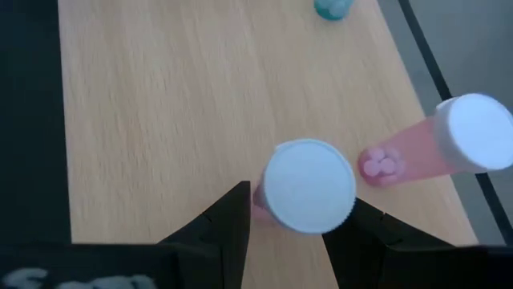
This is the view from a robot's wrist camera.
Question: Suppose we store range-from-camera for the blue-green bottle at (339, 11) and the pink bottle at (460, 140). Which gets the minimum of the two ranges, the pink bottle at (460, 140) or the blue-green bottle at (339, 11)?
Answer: The pink bottle

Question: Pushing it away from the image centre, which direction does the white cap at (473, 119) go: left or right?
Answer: Right

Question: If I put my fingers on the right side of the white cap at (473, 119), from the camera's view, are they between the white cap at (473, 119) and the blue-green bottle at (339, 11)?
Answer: No

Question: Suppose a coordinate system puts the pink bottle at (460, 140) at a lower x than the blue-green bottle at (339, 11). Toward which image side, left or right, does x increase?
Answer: Left

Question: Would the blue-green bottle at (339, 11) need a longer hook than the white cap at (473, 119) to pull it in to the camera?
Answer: Yes

